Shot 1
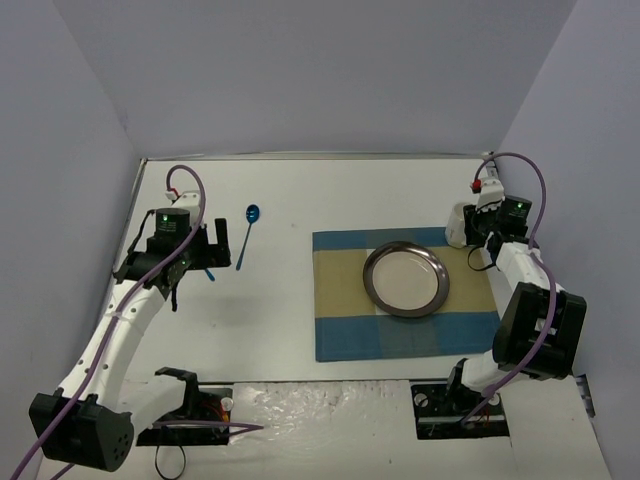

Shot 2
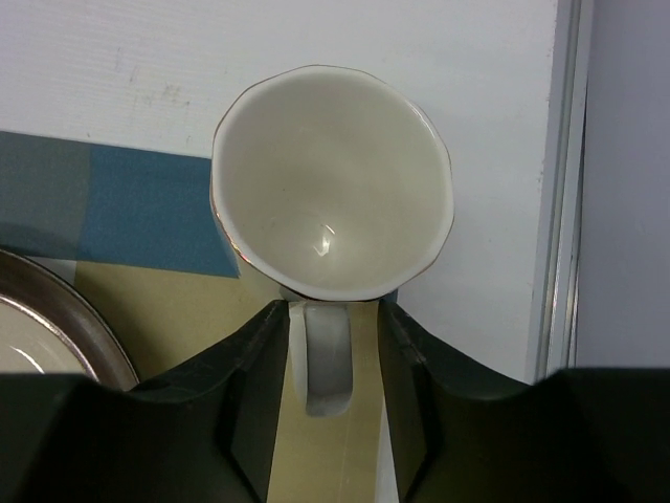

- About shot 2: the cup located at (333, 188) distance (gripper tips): 2 in
